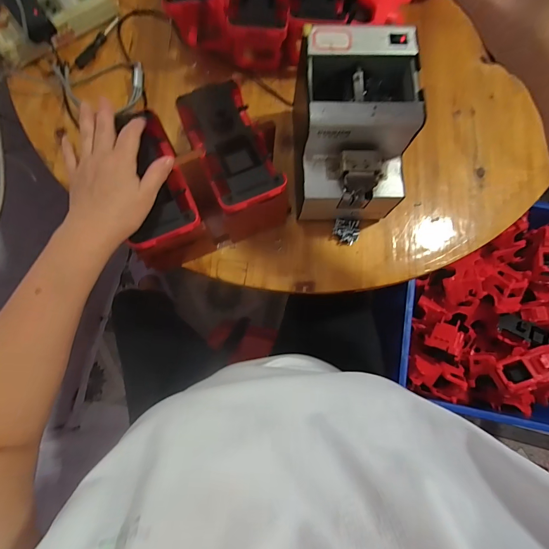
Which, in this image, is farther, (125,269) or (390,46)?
(125,269)

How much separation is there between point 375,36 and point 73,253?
0.385 meters

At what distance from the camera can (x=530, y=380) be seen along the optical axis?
2.476ft

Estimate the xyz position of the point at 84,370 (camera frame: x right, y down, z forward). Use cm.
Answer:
(-67.1, 33.9, 115.8)

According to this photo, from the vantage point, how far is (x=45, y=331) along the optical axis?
0.941ft

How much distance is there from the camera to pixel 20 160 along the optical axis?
62.6 cm

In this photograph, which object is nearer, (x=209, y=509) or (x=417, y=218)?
(x=209, y=509)

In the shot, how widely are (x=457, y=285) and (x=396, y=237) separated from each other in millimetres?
449

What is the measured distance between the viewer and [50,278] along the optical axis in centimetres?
28.4

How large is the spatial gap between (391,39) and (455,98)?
0.739 ft

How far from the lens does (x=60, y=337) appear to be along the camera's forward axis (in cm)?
30.0

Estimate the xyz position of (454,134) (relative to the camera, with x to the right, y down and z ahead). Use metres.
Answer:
(0.279, -0.217, 0.508)

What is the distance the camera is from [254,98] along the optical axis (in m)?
0.505

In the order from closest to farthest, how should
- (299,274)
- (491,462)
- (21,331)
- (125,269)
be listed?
(491,462) < (21,331) < (299,274) < (125,269)

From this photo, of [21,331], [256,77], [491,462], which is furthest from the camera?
[256,77]

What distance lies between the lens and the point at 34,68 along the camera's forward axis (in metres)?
0.499

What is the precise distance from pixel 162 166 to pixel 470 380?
0.916 m

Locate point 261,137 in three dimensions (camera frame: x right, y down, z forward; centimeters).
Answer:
(-1.6, -15.9, 38.0)

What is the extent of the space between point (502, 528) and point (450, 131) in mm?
518

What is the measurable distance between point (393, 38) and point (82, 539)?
0.492 m

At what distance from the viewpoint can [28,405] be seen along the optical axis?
11.22 inches

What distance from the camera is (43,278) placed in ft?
0.926

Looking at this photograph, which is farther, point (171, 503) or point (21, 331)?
point (21, 331)
